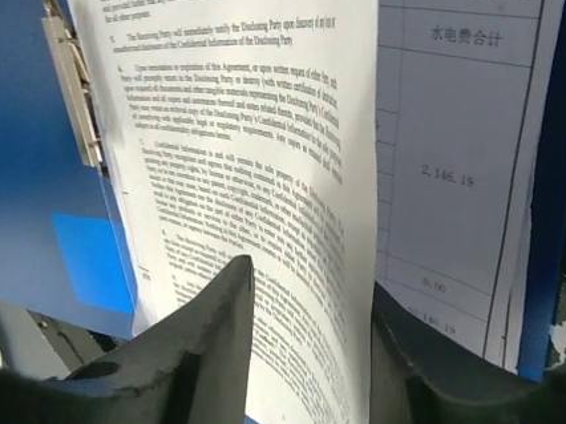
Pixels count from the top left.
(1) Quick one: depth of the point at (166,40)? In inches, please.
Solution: Close to 8.1 inches.
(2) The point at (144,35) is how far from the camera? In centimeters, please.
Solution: That's 21.4 centimeters.
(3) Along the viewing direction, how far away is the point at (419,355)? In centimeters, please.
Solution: Somewhere near 8.1 centimeters.
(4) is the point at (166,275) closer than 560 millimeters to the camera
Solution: yes
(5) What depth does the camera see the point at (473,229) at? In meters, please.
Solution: Approximately 0.142 meters.
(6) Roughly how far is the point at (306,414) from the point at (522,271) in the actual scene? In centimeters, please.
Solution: Roughly 11.3 centimeters.
